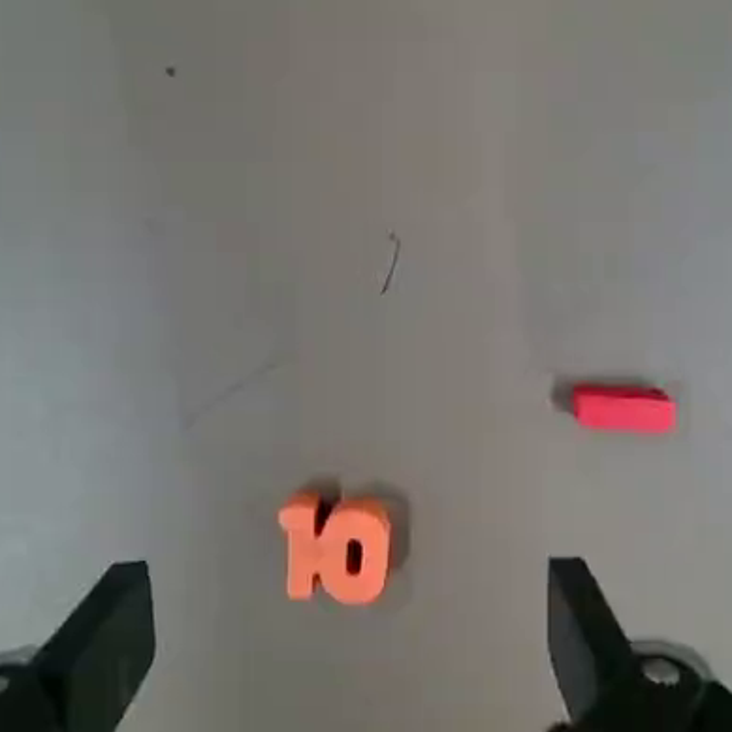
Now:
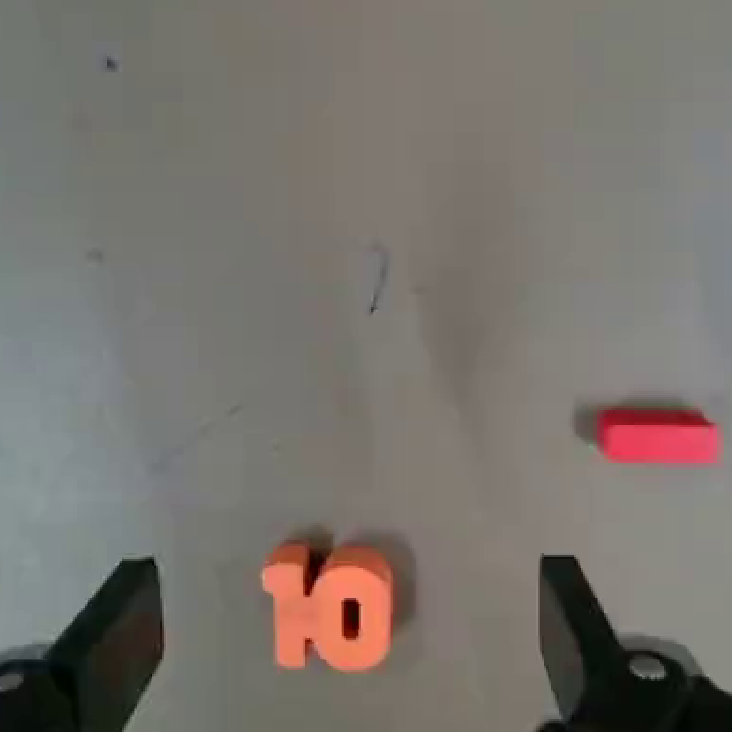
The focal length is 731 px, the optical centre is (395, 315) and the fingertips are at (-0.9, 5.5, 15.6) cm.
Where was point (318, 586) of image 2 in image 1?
[327, 527]
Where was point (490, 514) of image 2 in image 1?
[477, 471]
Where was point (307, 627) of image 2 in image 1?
[316, 564]
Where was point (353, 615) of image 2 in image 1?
[355, 554]
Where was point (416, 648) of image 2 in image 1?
[410, 584]
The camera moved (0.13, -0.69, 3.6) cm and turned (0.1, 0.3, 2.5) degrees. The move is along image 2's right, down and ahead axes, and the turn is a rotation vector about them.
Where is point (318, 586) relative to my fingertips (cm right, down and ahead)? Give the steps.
Match in image 1: (327, 527)
Lens distortion: small
Without the rotation = (327, 527) rotated by (-0.1, -0.3, -2.5) degrees = (332, 531)
Parallax in y = 531 - 586 = -55 px
Pixels from centre = 531 - 315 = 216 px
Depth = (focal length * move down - pixels from centre * move ahead) / parallax = (731 * (-0.69) - 216 * 3.6) / (-55) = (-504.39 - 777.6) / (-55) = -1281.99 / (-55) = 23.3 cm
Right of the camera = (x - centre x) * depth / focal length = (318 - 395) * 23.3 / 731 = -2.5 cm
Down from the camera = (y - centre y) * depth / focal length = (586 - 315) * 23.3 / 731 = 8.6 cm
From the fingertips = (right, down, depth) - fingertips = (-2.5, 8.6, 23.3) - (-0.9, 5.5, 15.6) = (-1.6, 3.1, 7.7) cm
Between the fingers? no
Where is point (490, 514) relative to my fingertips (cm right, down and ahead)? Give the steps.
Match in image 1: (477, 471)
Lens distortion: small
Without the rotation = (477, 471) rotated by (-0.1, -0.3, -2.5) degrees = (480, 469)
Parallax in y = 469 - 514 = -45 px
Pixels from centre = 469 - 315 = 154 px
Depth = (focal length * move down - pixels from centre * move ahead) / parallax = (731 * (-0.69) - 154 * 3.6) / (-45) = (-504.39 - 554.4) / (-45) = -1058.79 / (-45) = 23.5 cm
Right of the camera = (x - centre x) * depth / focal length = (490 - 395) * 23.5 / 731 = 3.1 cm
Down from the camera = (y - centre y) * depth / focal length = (514 - 315) * 23.5 / 731 = 6.4 cm
From the fingertips = (right, down, depth) - fingertips = (3.1, 6.4, 23.5) - (-0.9, 5.5, 15.6) = (4.0, 0.9, 7.9) cm
Between the fingers? no
